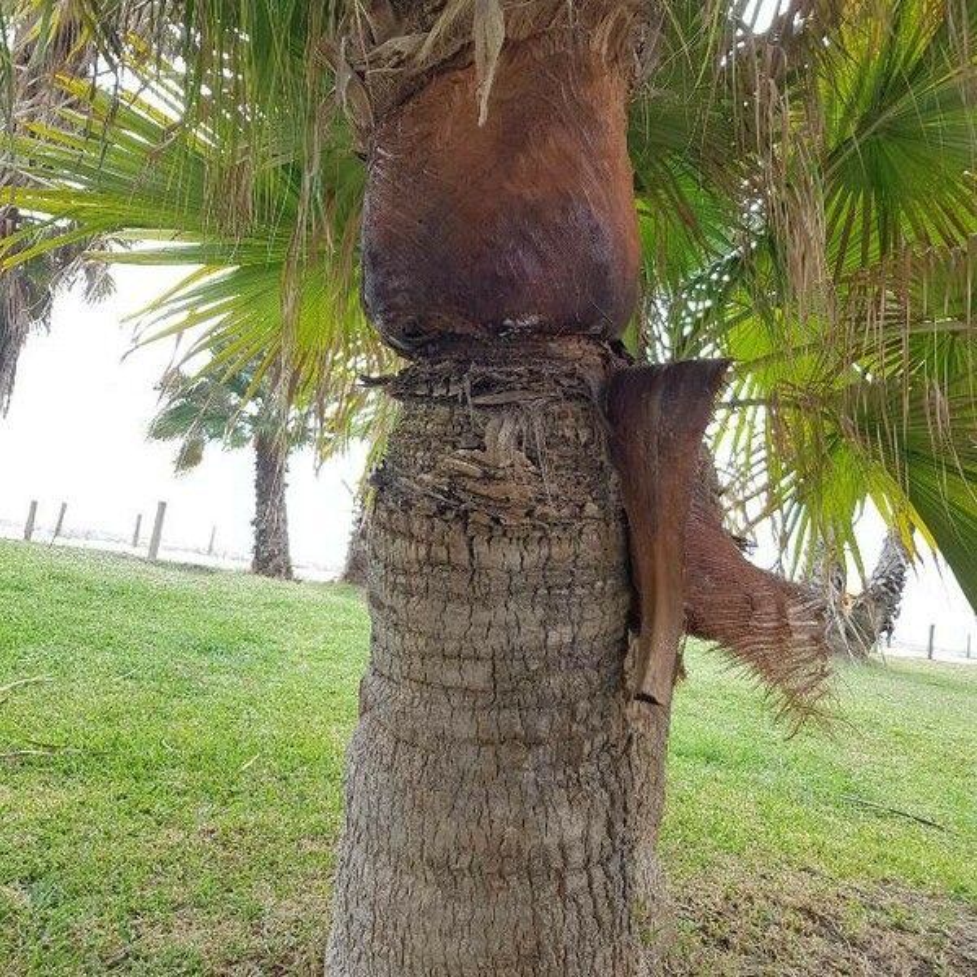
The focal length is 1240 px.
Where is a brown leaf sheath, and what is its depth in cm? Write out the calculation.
Pixel: (660, 497)
Opposite edges: (653, 702), (663, 367)
Apparent span = √((663 - 653)² + (702 - 367)²) = 335 px
Actual span ≈ 40.9 cm
Distance = focal length · actual span / apparent span = 1240 · 40.9 / 335 = 151.4 cm
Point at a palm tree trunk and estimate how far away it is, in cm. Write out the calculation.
Pixel: (499, 691)
Opposite edges: (494, 974), (503, 349)
Apparent span = √((503 - 494)² + (974 - 349)²) = 625 px
Actual span ≈ 76.3 cm
Distance = focal length · actual span / apparent span = 1240 · 76.3 / 625 = 151.4 cm
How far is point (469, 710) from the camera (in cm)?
149.4
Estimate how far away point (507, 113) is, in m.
1.490
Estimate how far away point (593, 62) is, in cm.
153.1
